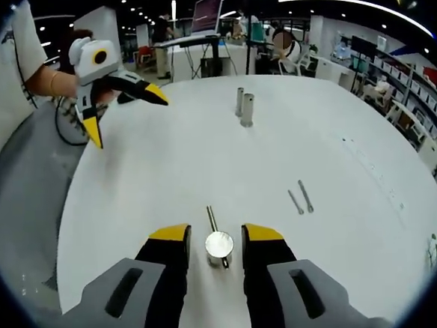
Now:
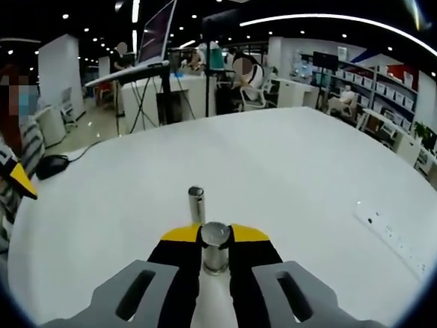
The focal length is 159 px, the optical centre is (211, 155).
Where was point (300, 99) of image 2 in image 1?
[336, 79]
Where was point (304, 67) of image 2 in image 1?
[343, 49]
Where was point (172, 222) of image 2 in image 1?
[226, 112]
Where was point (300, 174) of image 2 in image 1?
[301, 108]
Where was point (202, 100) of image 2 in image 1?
[243, 67]
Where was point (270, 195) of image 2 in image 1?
[278, 111]
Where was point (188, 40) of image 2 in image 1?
[229, 10]
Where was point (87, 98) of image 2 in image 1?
[126, 62]
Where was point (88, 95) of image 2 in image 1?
[126, 60]
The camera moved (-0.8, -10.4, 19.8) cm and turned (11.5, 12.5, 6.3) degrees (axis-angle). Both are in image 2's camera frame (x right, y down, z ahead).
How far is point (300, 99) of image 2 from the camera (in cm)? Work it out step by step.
In image 1: (336, 79)
Lens distortion: too large to triangulate
Depth ~ 274.6 cm
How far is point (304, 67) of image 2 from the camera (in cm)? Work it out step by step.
In image 1: (343, 49)
Lens distortion: too large to triangulate
Depth ~ 330.0 cm
